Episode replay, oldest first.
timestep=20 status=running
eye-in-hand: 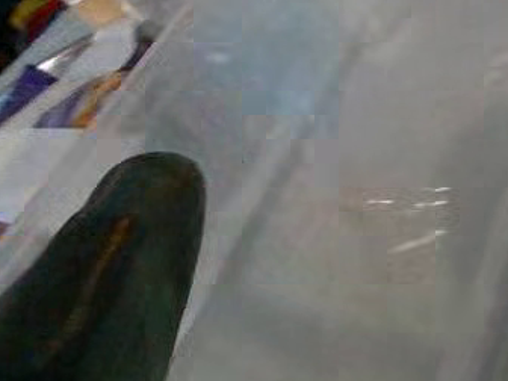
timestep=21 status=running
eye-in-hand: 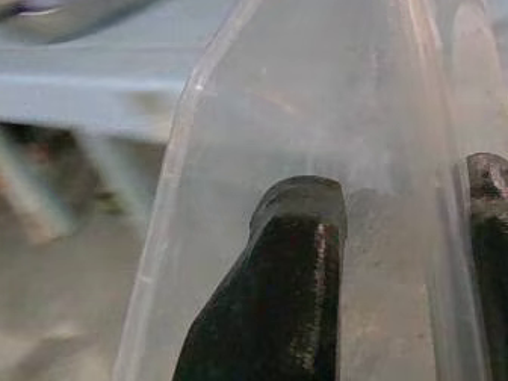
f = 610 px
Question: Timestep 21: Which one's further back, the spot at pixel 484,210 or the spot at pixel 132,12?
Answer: the spot at pixel 132,12

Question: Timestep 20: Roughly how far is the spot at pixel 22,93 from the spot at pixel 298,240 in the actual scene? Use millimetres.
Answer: 152 millimeters

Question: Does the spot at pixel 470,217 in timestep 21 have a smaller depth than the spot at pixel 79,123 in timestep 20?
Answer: yes

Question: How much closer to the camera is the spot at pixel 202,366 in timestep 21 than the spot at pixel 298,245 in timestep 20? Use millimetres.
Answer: 95 millimeters

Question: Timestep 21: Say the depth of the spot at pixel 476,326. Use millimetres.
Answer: 69 millimeters

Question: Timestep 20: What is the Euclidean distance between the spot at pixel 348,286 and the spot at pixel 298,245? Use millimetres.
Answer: 23 millimeters

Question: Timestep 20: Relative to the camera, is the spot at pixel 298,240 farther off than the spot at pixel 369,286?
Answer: yes

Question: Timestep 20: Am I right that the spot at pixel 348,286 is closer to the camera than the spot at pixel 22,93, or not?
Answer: yes

